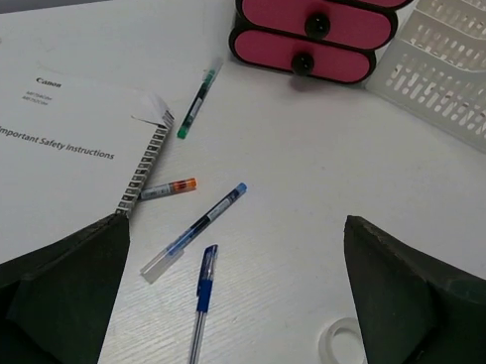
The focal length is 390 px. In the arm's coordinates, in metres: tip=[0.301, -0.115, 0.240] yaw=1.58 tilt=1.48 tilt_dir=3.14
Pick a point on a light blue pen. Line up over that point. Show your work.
Light blue pen: pixel (155, 268)
Going straight down, the gripper lands at: (192, 345)
Error right in the image ≈ -0.041 m
Error up in the image ≈ 0.066 m
Image right, in the arm's axes = (cos(yaw), sin(yaw)) = (cos(1.58), sin(1.58)) = (-0.009, 1.000)
Image up, in the arm's axes = (-sin(yaw), cos(yaw)) = (-1.000, -0.009)
Move = error right × image right + error up × image up = -0.041 × (-0.009, 1.000) + 0.066 × (-1.000, -0.009) = (-0.066, -0.042) m
Goal = tip + move = (0.301, -0.115) + (-0.066, -0.042) = (0.235, -0.157) m
Distance to move = √((-0.066)² + (-0.042)²) = 0.078 m
Lined up before moving (within 0.02 m)? 0.078 ≥ 0.02, so no
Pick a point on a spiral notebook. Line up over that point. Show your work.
Spiral notebook: pixel (48, 154)
Going straight down, the gripper lands at: (192, 345)
Error right in the image ≈ -0.169 m
Error up in the image ≈ 0.181 m
Image right, in the arm's axes = (cos(yaw), sin(yaw)) = (cos(1.58), sin(1.58)) = (-0.009, 1.000)
Image up, in the arm's axes = (-sin(yaw), cos(yaw)) = (-1.000, -0.009)
Move = error right × image right + error up × image up = -0.169 × (-0.009, 1.000) + 0.181 × (-1.000, -0.009) = (-0.179, -0.171) m
Goal = tip + move = (0.301, -0.115) + (-0.179, -0.171) = (0.122, -0.286) m
Distance to move = √((-0.179)² + (-0.171)²) = 0.248 m
Lined up before moving (within 0.02 m)? 0.248 ≥ 0.02, so no
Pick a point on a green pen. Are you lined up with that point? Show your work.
Green pen: pixel (212, 71)
Going straight down, the gripper lands at: (192, 345)
Error right in the image ≈ -0.005 m (as if seen from straight overhead; perspective puts the point's pixel right of the landing spot)
Error up in the image ≈ 0.331 m
Image right, in the arm's axes = (cos(yaw), sin(yaw)) = (cos(1.58), sin(1.58)) = (-0.009, 1.000)
Image up, in the arm's axes = (-sin(yaw), cos(yaw)) = (-1.000, -0.009)
Move = error right × image right + error up × image up = -0.005 × (-0.009, 1.000) + 0.331 × (-1.000, -0.009) = (-0.331, -0.008) m
Goal = tip + move = (0.301, -0.115) + (-0.331, -0.008) = (-0.030, -0.123) m
Distance to move = √((-0.331)² + (-0.008)²) = 0.331 m
Lined up (within 0.02 m)? 0.331 ≥ 0.02, so no
